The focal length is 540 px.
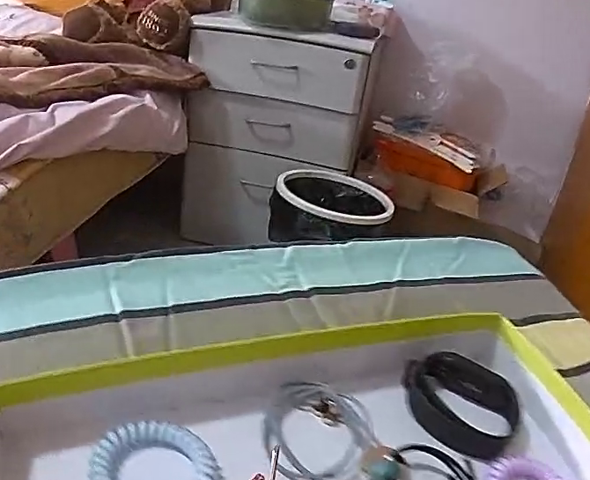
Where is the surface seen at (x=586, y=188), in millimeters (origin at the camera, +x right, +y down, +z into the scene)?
(780, -187, 1324)

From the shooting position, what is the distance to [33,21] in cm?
139.7

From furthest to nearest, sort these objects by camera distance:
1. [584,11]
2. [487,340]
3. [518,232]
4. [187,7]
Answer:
[518,232] → [584,11] → [187,7] → [487,340]

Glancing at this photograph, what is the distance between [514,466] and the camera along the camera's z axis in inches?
9.18

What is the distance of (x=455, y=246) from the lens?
430 mm

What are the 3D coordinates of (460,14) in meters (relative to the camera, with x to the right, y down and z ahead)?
(0.469, -0.674, 1.420)

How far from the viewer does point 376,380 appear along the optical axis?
0.907 ft

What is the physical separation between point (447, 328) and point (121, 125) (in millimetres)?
817

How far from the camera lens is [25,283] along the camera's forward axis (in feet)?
0.987

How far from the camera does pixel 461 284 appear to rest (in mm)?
388

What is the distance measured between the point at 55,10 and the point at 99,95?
2.937 feet

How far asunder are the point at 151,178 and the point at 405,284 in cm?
113.2

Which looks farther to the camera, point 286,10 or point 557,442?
point 286,10

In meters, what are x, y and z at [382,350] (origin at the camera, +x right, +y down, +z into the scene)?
(0.046, 0.056, 0.277)

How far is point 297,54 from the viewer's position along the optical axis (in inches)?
44.33

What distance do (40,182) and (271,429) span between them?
2.395ft

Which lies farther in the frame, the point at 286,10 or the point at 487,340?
the point at 286,10

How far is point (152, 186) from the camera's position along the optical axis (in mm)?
1399

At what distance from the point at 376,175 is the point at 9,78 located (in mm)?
880

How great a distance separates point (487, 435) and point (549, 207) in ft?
5.068

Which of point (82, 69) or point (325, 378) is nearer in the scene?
point (325, 378)

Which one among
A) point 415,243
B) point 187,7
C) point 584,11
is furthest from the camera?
point 584,11

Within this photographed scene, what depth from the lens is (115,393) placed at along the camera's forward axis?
221 mm
